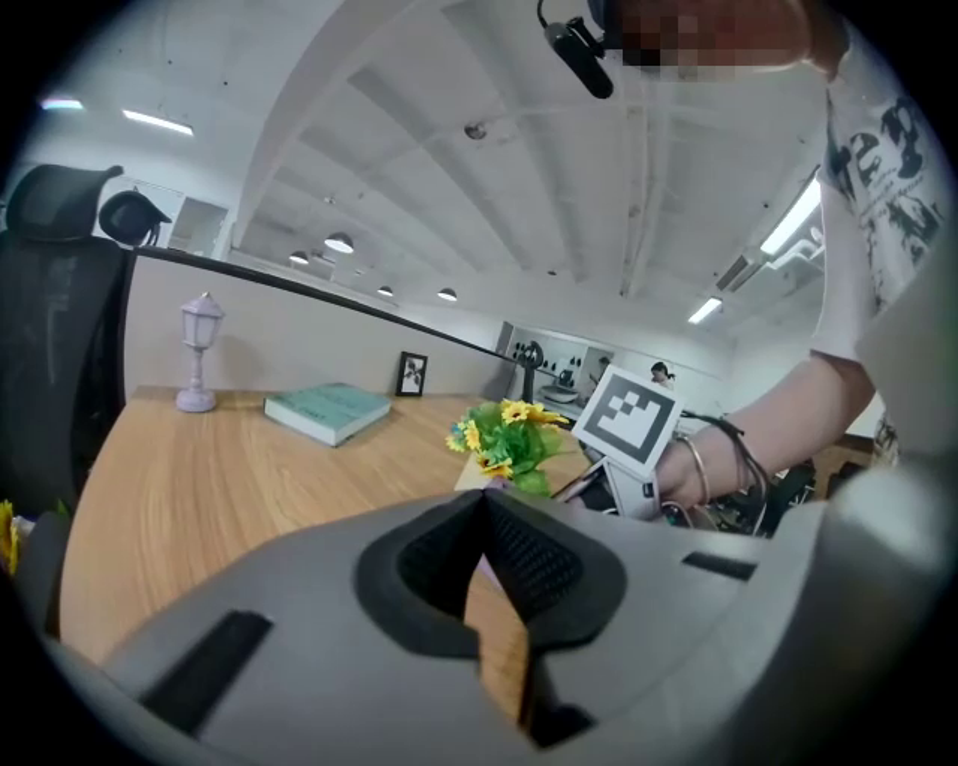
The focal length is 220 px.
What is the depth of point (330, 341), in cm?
50.5
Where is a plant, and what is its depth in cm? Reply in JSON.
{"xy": [508, 440], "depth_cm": 26.0}
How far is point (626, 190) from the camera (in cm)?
196.3
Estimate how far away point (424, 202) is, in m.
3.456
